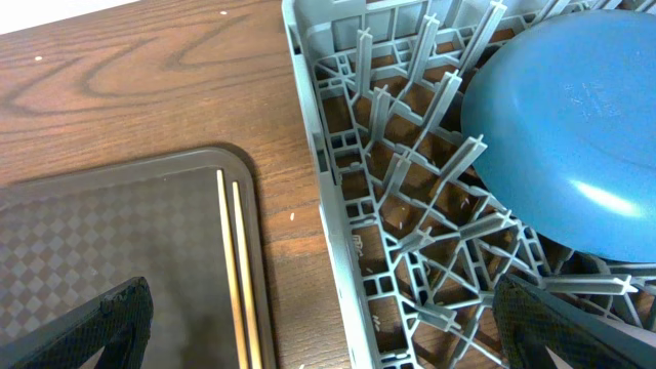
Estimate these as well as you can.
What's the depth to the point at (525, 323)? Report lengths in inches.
Judging by eye, the point at (525, 323) is 2.9 inches from the camera.
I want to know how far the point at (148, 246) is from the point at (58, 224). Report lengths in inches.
In the real scene, the point at (148, 246) and the point at (58, 224) are separated by 3.9 inches, point to point.
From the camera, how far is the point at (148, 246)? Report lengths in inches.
The point at (148, 246) is at a depth of 12.3 inches.
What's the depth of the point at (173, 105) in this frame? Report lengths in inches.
Looking through the camera, the point at (173, 105) is about 14.1 inches away.
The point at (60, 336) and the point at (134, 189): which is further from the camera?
Of the pair the point at (60, 336) and the point at (134, 189), the one farther out is the point at (134, 189).
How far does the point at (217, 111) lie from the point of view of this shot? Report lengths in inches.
The point at (217, 111) sits 13.8 inches from the camera.
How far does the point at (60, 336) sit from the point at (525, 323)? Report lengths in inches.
The Euclidean distance from the point at (525, 323) to the point at (60, 336) measures 3.8 inches.
